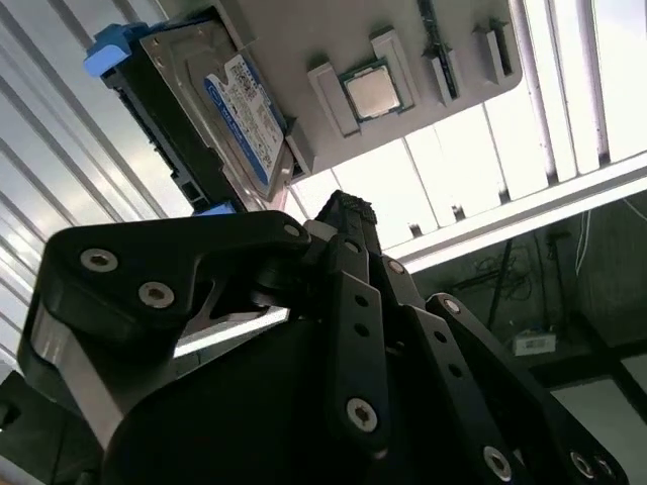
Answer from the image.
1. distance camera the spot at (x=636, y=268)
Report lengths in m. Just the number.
1.372
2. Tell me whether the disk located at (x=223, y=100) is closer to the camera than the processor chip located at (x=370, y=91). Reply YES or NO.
YES
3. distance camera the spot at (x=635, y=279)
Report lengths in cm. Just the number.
139.7
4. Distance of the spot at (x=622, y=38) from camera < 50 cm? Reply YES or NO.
YES
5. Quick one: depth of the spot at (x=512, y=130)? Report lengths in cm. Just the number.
31.2
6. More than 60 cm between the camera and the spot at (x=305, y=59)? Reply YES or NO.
NO
